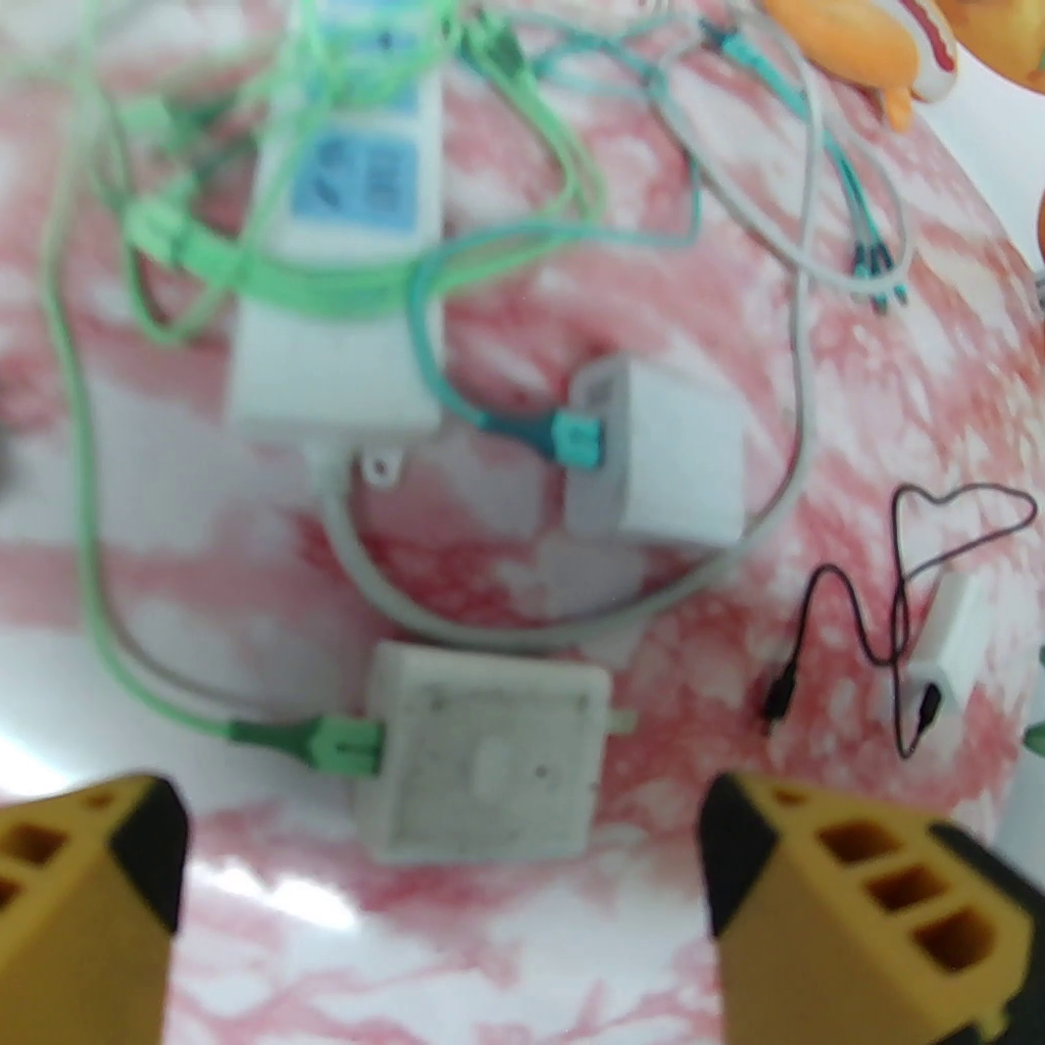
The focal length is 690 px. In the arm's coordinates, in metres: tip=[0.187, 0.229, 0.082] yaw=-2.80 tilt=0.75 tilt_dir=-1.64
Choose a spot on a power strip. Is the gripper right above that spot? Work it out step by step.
Power strip: pixel (339, 370)
Going straight down, the gripper lands at: (355, 756)
Error right in the image ≈ -0.008 m
Error up in the image ≈ 0.090 m
Image right, in the arm's axes = (cos(yaw), sin(yaw)) = (cos(-2.80), sin(-2.80)) = (-0.942, -0.335)
Image up, in the arm's axes = (-sin(yaw), cos(yaw)) = (0.335, -0.942)
Move = error right × image right + error up × image up = -0.008 × (-0.942, -0.335) + 0.090 × (0.335, -0.942) = (0.038, -0.082) m
New position = tip + move = (0.187, 0.229) + (0.038, -0.082) = (0.225, 0.147) m
Length of the move = √(0.038² + (-0.082)²) = 0.090 m
Lined up (within 0.02 m)? 0.090 ≥ 0.02, so no
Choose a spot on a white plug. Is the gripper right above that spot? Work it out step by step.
White plug: pixel (486, 749)
Going straight down, the gripper lands at: (355, 756)
Error right in the image ≈ 0.029 m
Error up in the image ≈ 0.003 m
Image right, in the arm's axes = (cos(yaw), sin(yaw)) = (cos(-2.80), sin(-2.80)) = (-0.942, -0.335)
Image up, in the arm's axes = (-sin(yaw), cos(yaw)) = (0.335, -0.942)
Move = error right × image right + error up × image up = 0.029 × (-0.942, -0.335) + 0.003 × (0.335, -0.942) = (-0.026, -0.013) m
New position = tip + move = (0.187, 0.229) + (-0.026, -0.013) = (0.161, 0.216) m
Length of the move = √((-0.026)² + (-0.013)²) = 0.029 m
Lined up (within 0.02 m)? 0.029 ≥ 0.02, so no
